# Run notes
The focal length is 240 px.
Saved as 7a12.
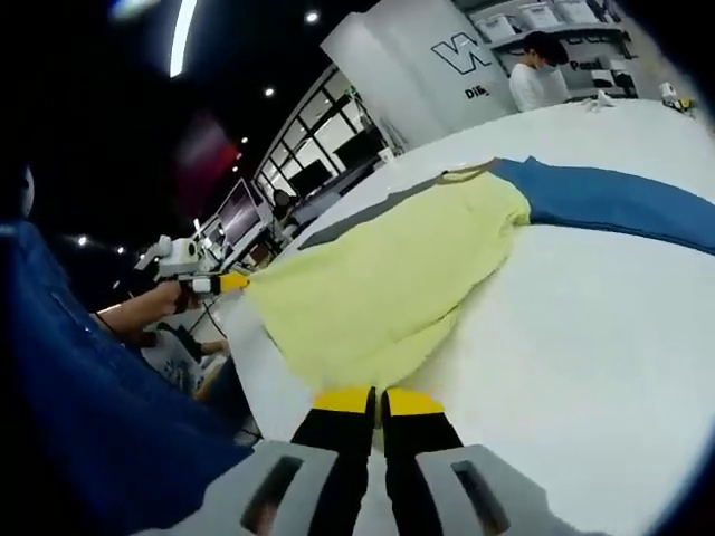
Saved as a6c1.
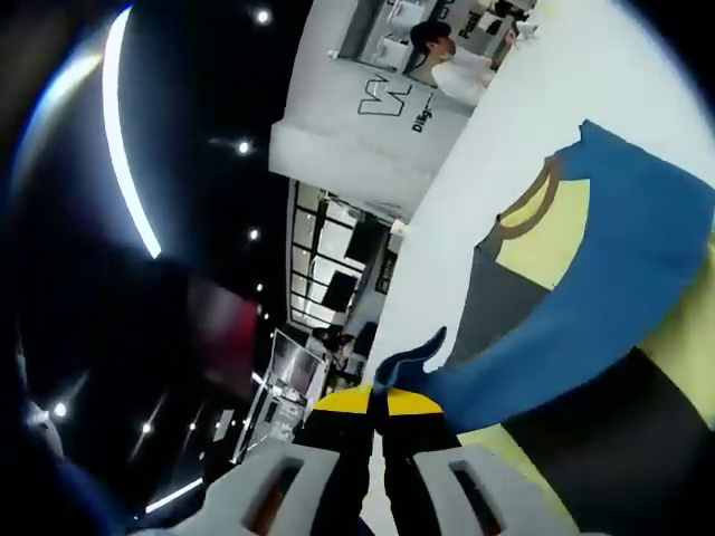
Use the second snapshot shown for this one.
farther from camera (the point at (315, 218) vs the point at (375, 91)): The point at (315, 218)
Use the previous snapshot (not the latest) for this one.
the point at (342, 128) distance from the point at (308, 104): 86.8 cm
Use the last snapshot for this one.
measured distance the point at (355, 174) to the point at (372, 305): 150.2 cm
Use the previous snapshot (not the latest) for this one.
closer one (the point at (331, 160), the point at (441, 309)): The point at (441, 309)
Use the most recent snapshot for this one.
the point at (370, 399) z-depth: 9.2 cm
